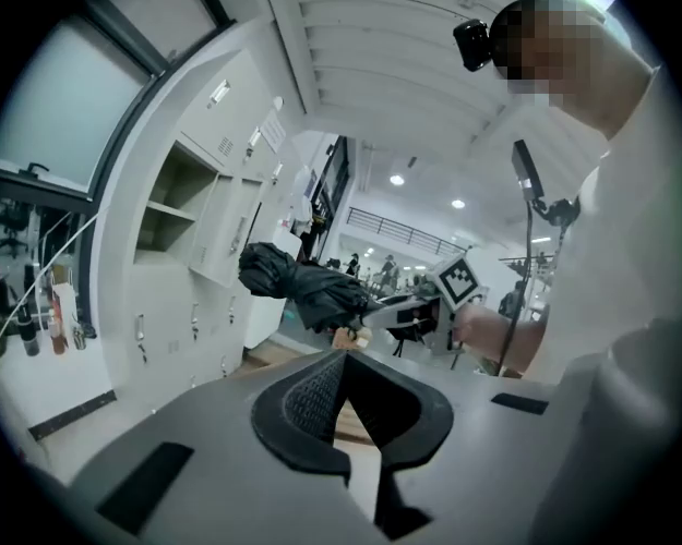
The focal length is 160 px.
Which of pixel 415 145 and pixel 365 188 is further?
pixel 365 188

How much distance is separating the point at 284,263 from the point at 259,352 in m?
1.461

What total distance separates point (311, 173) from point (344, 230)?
133.34 inches

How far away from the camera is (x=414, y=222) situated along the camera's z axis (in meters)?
5.577

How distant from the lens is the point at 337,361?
0.311 feet

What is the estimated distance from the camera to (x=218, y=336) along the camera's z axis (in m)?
0.834

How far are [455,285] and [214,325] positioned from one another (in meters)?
1.089

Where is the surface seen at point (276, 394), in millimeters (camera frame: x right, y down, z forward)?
(-26, 50, 57)

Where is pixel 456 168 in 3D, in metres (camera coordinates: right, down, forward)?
(1.440, -1.294, 1.590)

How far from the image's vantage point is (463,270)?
21.4 cm

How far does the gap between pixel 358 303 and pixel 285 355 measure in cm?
152.3

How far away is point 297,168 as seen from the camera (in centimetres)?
110.0

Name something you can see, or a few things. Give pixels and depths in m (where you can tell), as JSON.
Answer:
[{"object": "umbrella", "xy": [299, 292], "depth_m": 0.249}, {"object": "open locker", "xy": [169, 215]}]

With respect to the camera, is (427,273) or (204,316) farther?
(204,316)

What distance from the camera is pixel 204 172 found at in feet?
1.827

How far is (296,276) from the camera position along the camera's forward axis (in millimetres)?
254

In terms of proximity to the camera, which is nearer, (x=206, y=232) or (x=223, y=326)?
(x=206, y=232)

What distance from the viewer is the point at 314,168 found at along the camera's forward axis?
2.338 m
